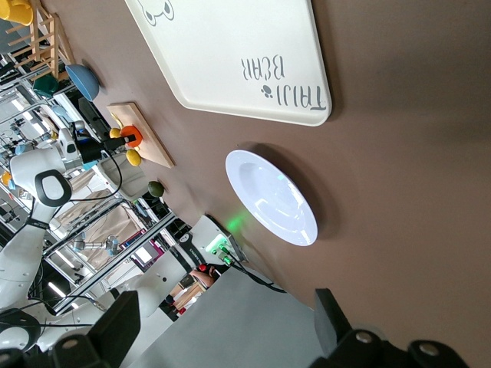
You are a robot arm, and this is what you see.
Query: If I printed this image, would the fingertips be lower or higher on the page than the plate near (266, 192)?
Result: In the image, the fingertips appear lower than the plate near (266, 192).
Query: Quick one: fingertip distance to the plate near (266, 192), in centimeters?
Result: Around 42.3 cm, I'd say.
